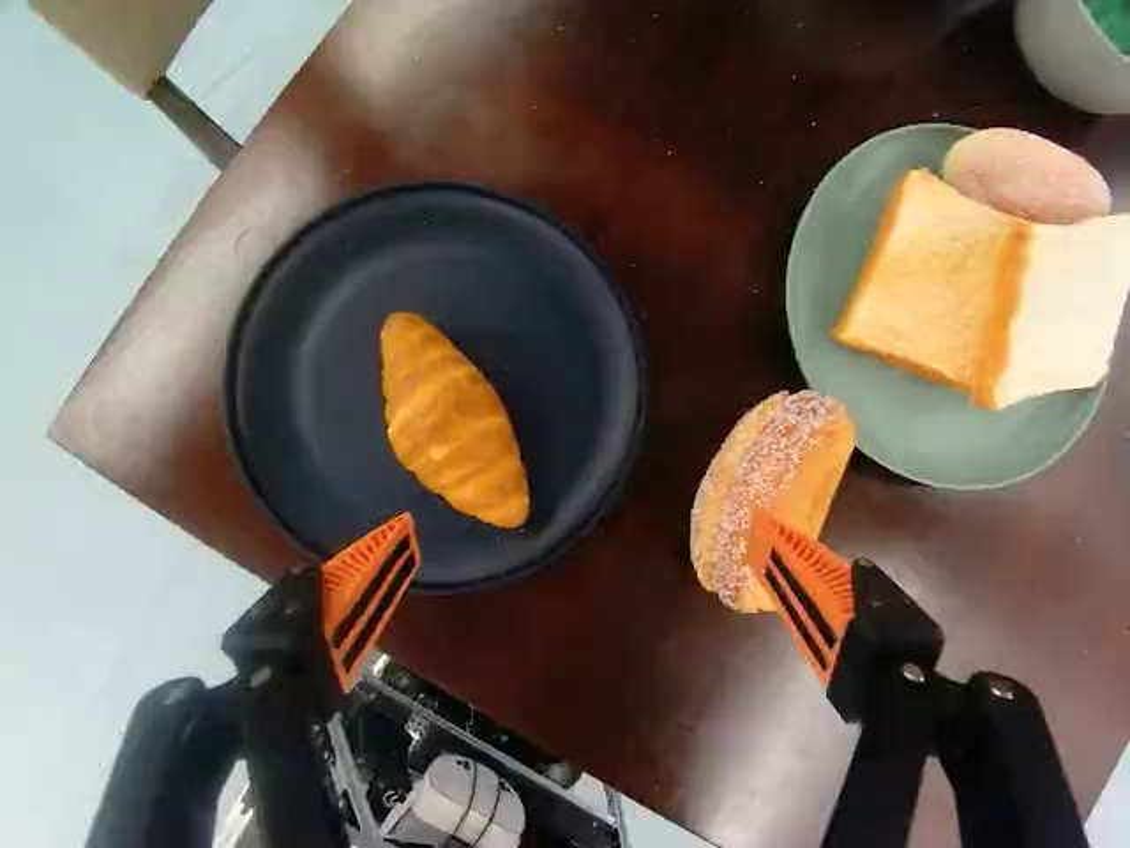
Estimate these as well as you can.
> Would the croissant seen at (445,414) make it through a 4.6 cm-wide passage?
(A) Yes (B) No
B
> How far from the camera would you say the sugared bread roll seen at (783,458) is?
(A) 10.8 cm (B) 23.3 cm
B
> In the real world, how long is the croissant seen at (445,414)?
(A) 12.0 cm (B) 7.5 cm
A
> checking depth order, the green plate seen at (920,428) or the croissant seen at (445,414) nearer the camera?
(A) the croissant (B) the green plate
A
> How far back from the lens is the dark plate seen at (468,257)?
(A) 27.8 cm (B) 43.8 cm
A
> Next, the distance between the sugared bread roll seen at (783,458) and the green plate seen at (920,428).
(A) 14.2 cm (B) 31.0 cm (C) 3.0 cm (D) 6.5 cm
A
